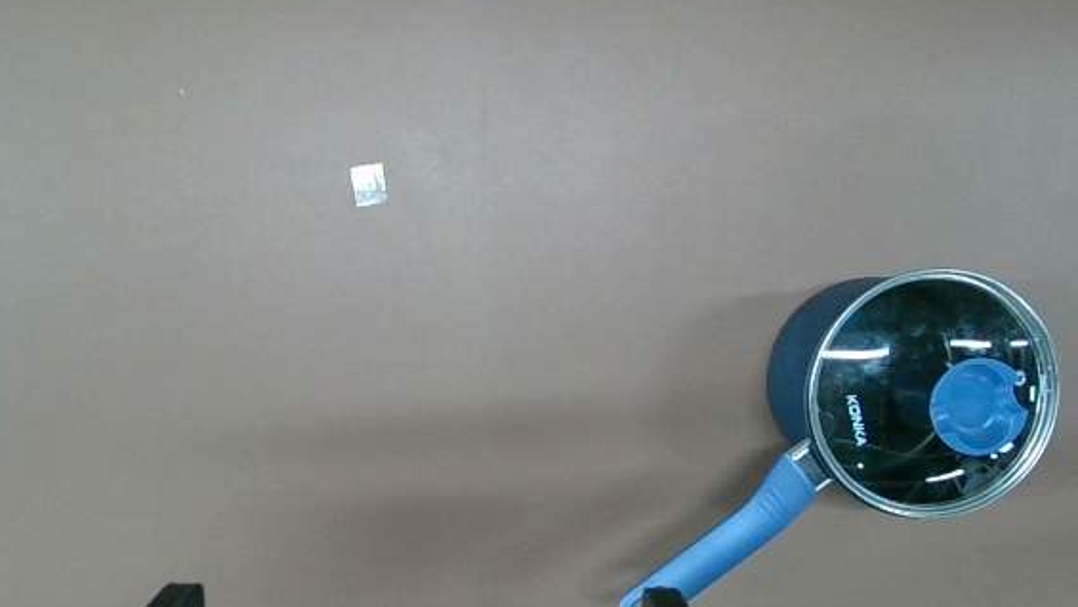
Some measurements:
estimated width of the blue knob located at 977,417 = 5.5 cm
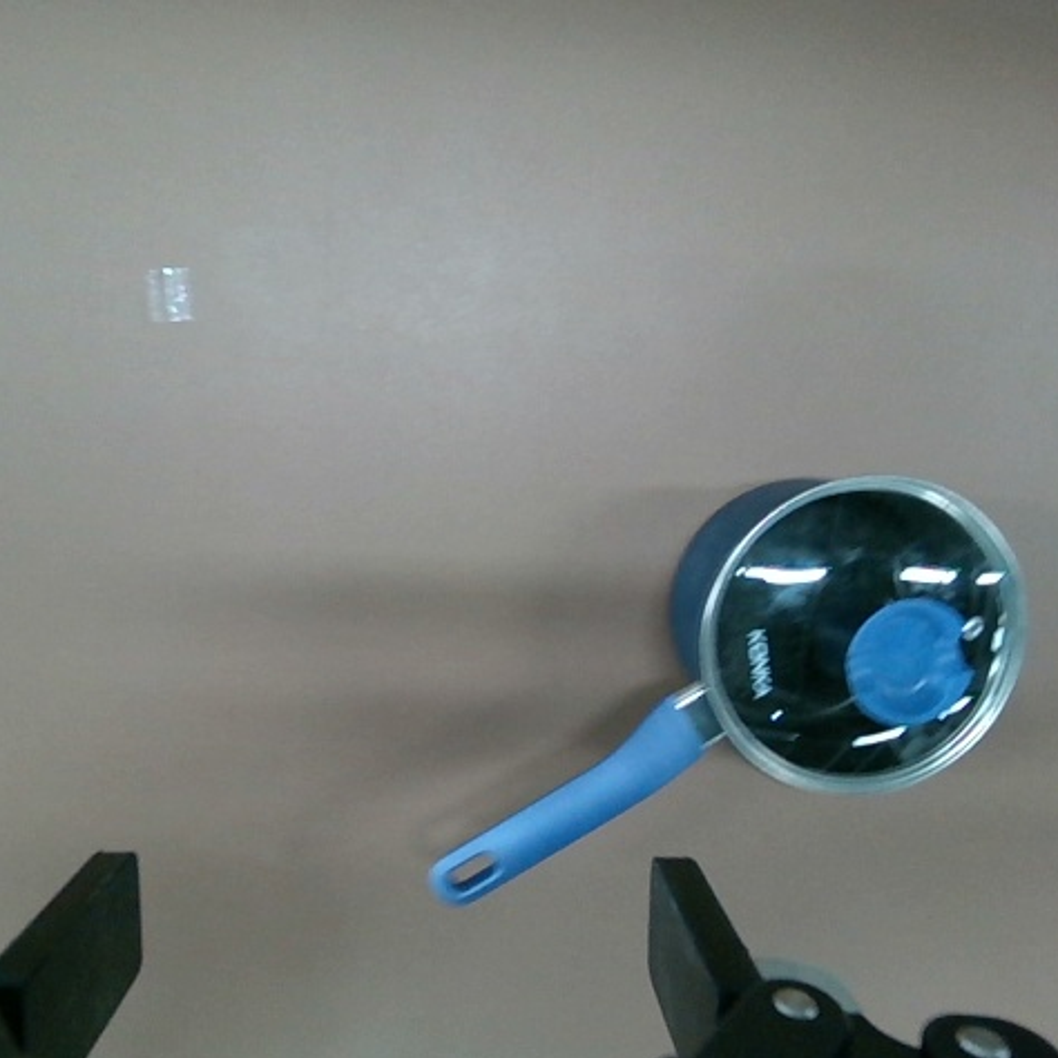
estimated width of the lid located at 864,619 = 17.5 cm
